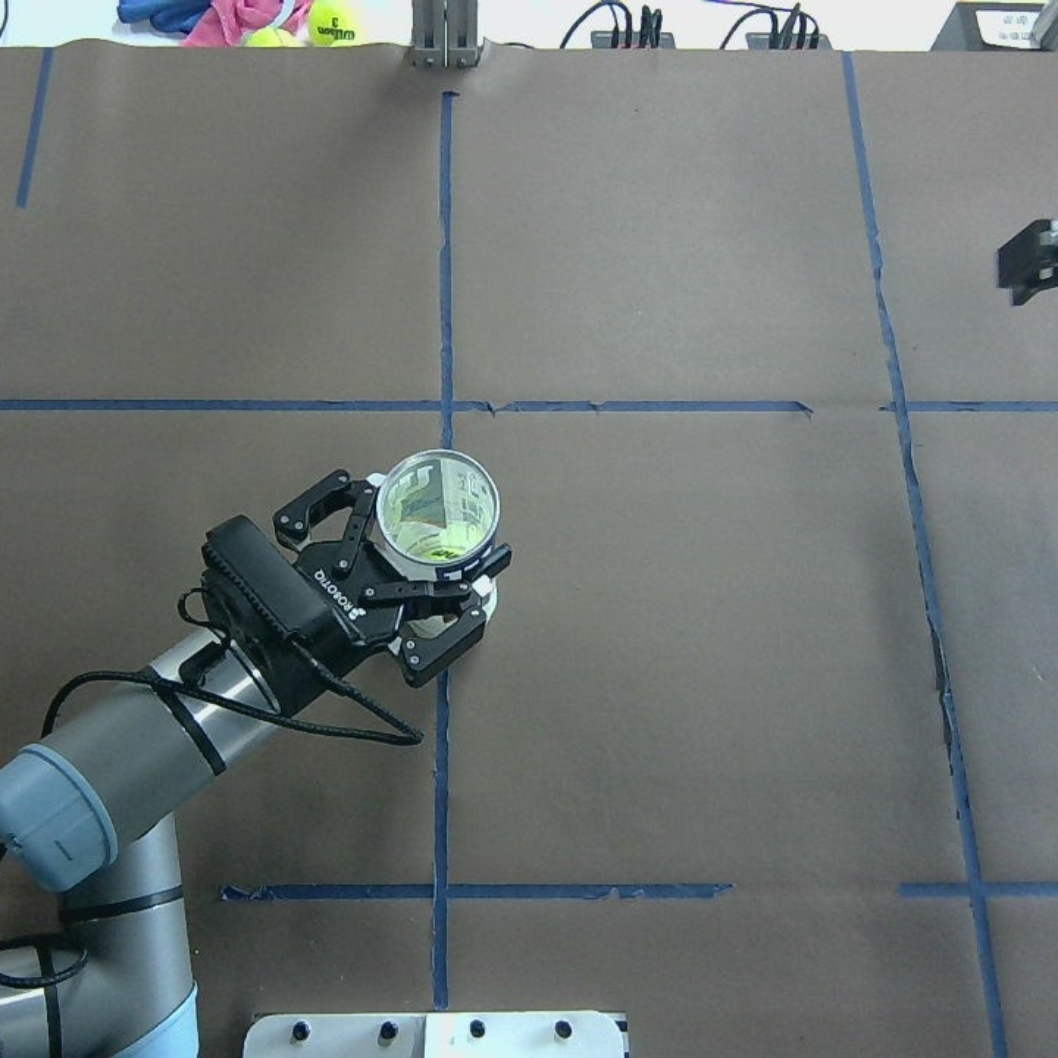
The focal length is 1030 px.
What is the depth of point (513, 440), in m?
0.888
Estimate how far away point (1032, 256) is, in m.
0.672
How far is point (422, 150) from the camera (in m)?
0.993
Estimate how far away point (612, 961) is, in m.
0.739
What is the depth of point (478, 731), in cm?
79.5
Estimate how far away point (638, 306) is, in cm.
93.5
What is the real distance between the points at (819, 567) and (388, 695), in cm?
37.0
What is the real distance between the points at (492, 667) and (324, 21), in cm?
75.2
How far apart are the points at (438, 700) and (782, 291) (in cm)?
49.0
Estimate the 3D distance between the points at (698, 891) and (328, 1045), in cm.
28.5
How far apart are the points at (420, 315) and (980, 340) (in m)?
0.507
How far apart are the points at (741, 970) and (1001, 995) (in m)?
0.185
